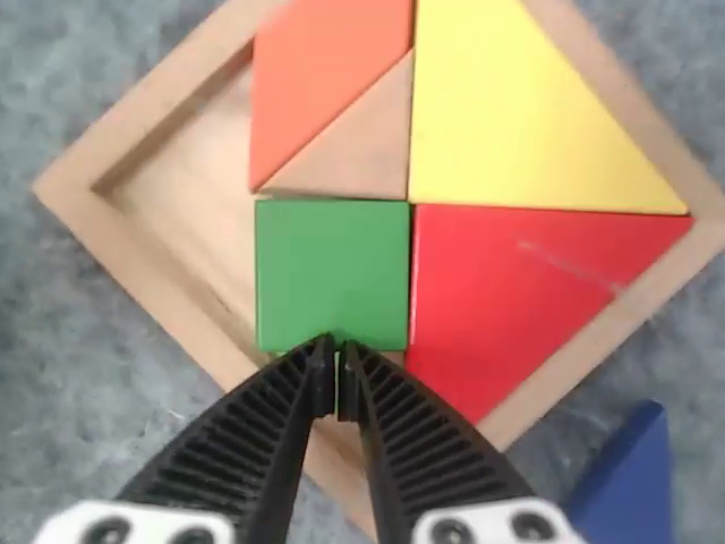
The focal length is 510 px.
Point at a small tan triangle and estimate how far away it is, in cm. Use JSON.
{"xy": [357, 149], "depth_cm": 12.2}
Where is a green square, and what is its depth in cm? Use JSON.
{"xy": [333, 272], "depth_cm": 12.4}
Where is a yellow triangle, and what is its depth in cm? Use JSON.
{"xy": [510, 115], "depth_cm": 12.2}
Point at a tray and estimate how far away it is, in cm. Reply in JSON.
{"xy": [171, 221], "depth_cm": 12.9}
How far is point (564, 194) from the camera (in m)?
0.12
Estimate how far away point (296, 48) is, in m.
0.12
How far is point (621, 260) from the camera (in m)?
0.12
